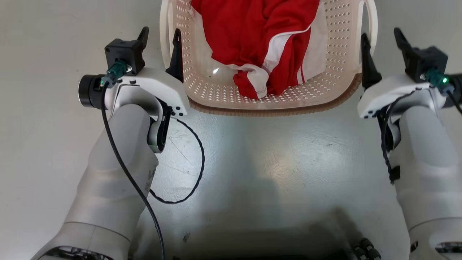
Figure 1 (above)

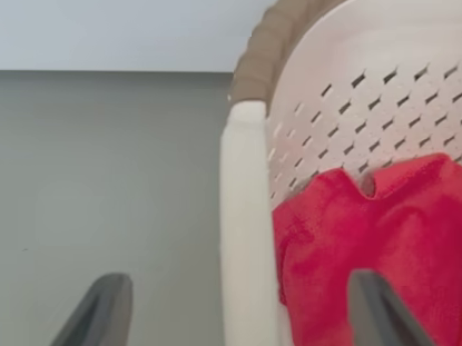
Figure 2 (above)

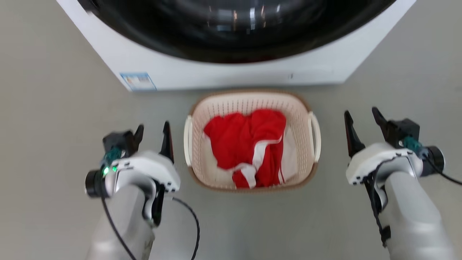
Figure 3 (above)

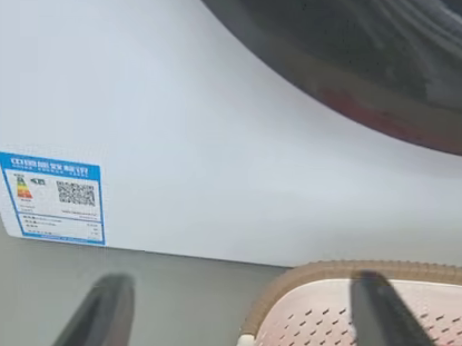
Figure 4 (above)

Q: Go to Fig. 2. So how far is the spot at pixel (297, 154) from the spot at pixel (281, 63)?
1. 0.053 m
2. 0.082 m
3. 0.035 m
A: 2
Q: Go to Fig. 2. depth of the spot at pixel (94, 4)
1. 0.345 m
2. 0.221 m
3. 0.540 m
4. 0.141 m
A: 2
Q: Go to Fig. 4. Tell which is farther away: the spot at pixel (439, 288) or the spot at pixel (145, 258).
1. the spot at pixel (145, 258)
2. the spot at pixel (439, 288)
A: 1
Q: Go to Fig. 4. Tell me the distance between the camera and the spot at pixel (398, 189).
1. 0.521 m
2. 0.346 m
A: 2
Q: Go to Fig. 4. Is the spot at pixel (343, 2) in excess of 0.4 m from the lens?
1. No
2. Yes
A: 1
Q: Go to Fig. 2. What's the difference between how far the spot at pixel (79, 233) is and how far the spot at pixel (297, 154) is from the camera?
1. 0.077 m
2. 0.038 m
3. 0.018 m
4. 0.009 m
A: 2
